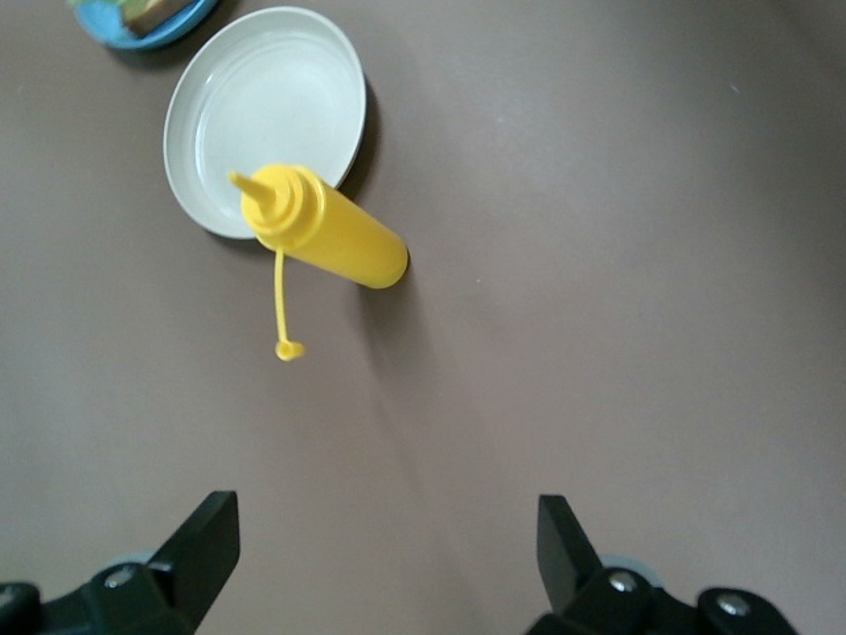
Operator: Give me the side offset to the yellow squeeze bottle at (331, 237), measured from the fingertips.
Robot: Left 0.041m
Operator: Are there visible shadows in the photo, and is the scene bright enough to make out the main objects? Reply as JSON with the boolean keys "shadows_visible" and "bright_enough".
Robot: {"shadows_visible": true, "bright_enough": true}
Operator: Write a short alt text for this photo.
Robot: A robot gripper faces a yellow squeeze bottle and a white plate on a plain grey-brown surface.
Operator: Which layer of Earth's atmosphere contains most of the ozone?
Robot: The stratosphere
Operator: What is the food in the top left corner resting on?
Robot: The food is on a blue dish.
